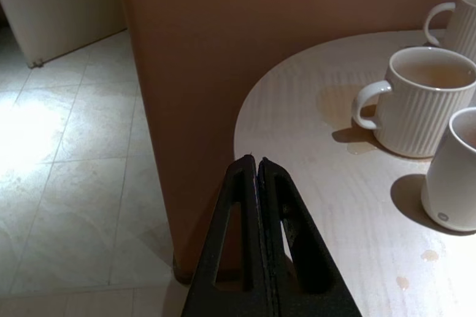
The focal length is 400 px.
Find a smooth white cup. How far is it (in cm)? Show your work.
Location: (426, 90)
Edges: (381, 143), (447, 50)
Apparent size = sqrt((447 - 381)**2 + (143 - 50)**2) = 114 px
True size ~ 13.0 cm
Distance = focal length * true size / apparent size = 400 * 13.0 / 114 = 45.6 cm
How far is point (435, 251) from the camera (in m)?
0.388
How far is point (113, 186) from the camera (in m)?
1.544
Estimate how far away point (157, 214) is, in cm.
144.3
